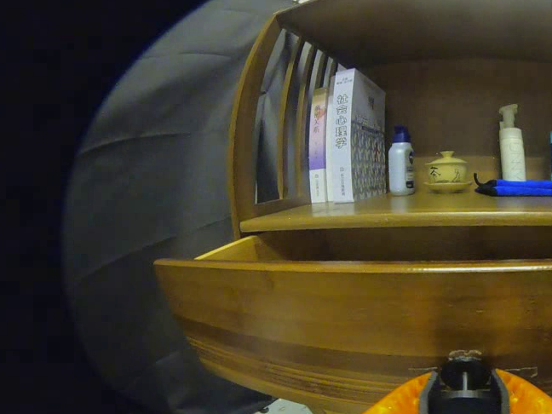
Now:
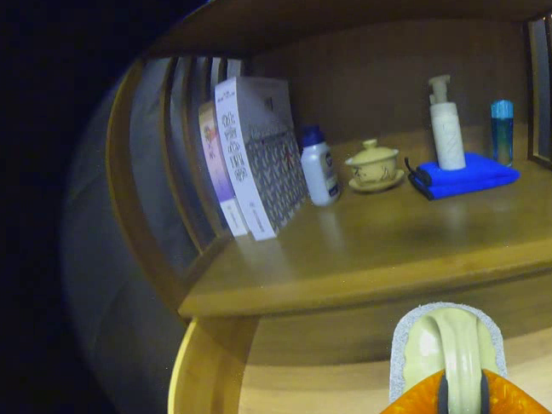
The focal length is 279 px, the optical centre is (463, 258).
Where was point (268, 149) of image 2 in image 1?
[365, 135]
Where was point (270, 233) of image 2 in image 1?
[349, 198]
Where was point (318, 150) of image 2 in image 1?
[404, 146]
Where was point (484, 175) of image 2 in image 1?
[541, 185]
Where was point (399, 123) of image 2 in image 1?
[472, 147]
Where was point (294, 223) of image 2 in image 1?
[369, 200]
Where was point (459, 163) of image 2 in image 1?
[521, 179]
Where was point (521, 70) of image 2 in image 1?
out of view
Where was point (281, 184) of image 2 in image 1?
[368, 167]
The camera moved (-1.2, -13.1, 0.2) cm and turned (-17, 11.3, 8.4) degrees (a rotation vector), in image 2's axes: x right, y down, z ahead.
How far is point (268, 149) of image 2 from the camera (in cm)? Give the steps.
Same point in image 1: (365, 135)
Lens distortion: too large to triangulate
Estimated depth ≈ 26.8 cm
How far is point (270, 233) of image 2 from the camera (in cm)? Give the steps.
Same point in image 1: (349, 198)
Lens distortion: too large to triangulate
Estimated depth ≈ 28.8 cm
